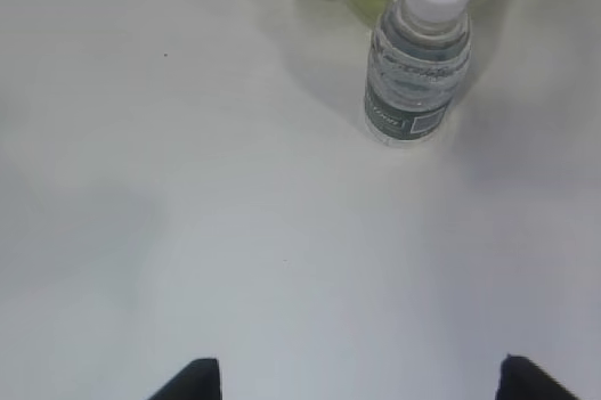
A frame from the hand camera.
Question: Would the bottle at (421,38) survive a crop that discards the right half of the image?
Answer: no

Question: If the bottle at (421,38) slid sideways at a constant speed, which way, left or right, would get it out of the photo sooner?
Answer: right

